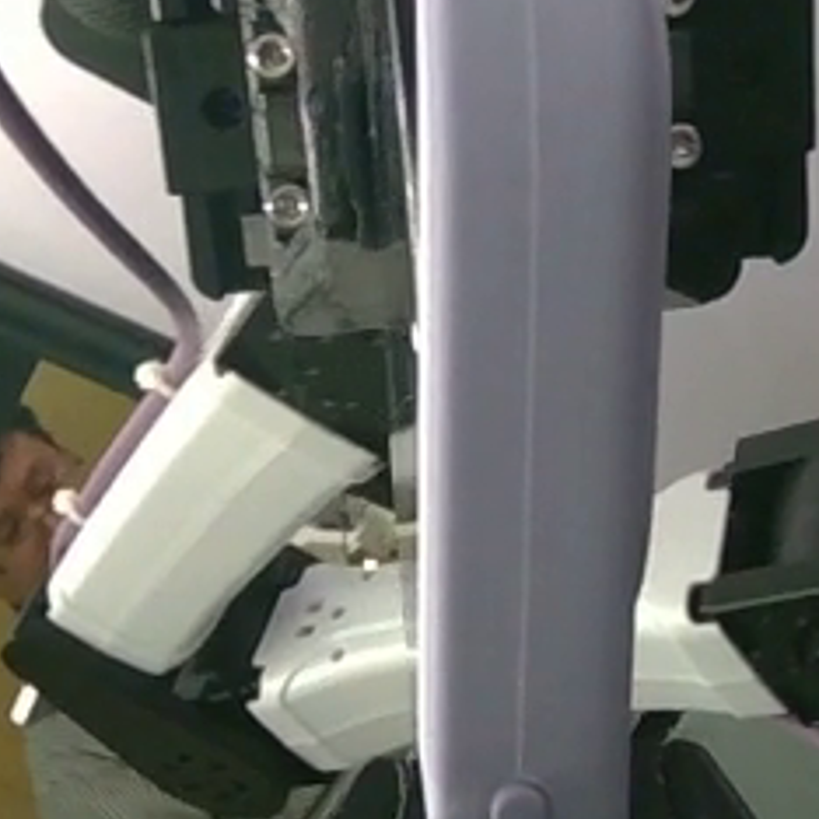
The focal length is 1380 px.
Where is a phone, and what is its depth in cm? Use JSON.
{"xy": [537, 481], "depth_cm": 7.4}
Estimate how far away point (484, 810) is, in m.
0.08
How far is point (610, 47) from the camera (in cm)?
7.1
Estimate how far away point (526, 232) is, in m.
0.07
